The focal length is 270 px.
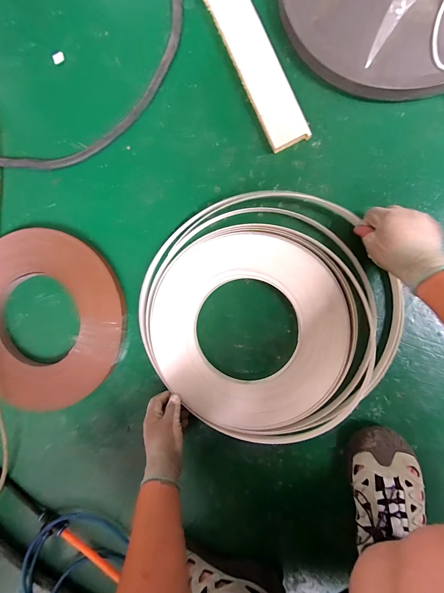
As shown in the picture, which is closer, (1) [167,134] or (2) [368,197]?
(2) [368,197]

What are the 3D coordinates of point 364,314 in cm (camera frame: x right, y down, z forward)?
(24.9, 3.1, 47.6)

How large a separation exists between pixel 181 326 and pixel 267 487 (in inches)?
14.02

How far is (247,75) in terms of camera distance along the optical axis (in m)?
0.499

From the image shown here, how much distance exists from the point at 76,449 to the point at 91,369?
0.168 meters

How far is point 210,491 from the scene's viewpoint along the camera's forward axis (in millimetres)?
556

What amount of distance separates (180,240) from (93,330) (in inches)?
11.24

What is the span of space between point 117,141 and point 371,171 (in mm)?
495

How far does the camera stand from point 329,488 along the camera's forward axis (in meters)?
0.515

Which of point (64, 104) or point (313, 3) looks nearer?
point (313, 3)

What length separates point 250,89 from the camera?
19.59 inches

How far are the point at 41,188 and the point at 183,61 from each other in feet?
1.287

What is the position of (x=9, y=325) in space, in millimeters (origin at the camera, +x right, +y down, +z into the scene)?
(-471, 64, 604)

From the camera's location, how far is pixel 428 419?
0.489m

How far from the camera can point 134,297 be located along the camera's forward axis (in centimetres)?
57.0

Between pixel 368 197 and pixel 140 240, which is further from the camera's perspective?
pixel 140 240

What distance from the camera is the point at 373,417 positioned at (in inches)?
19.71

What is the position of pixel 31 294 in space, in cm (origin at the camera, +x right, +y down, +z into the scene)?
(-41.7, -0.4, 59.7)

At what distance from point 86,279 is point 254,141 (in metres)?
0.441

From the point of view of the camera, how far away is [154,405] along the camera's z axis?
515 mm

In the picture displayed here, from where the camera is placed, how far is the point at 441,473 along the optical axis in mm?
489
